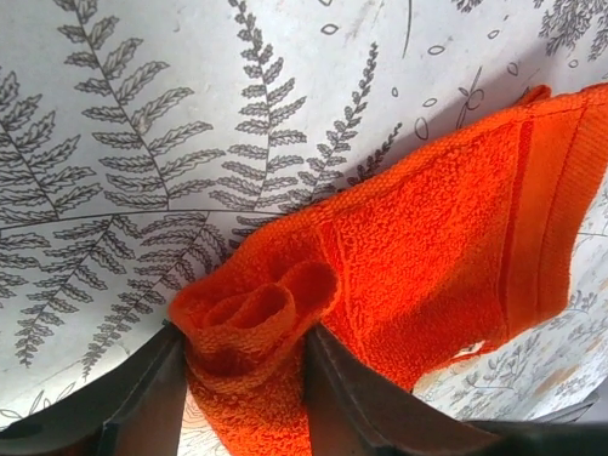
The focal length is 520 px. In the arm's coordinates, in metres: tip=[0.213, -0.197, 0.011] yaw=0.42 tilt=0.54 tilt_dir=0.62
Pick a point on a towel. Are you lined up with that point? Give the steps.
Towel: at (259, 318)
Going straight down, the gripper lands at: (244, 330)
Gap right in the image ≈ -0.001 m
Gap up in the image ≈ 0.017 m
Image right, in the arm's axes = (cos(yaw), sin(yaw)) = (cos(0.42), sin(0.42)) = (0.913, 0.408)
Image up, in the arm's axes = (-sin(yaw), cos(yaw)) = (-0.408, 0.913)
Move = gap right × image right + gap up × image up = -0.001 × (0.913, 0.408) + 0.017 × (-0.408, 0.913) = (-0.008, 0.015) m
New position = tip + move = (0.213, -0.197) + (-0.008, 0.015) = (0.205, -0.182) m
Length of the move = √((-0.008)² + 0.015²) = 0.017 m
Lined up (within 0.02 m)? 0.017 < 0.02, so yes
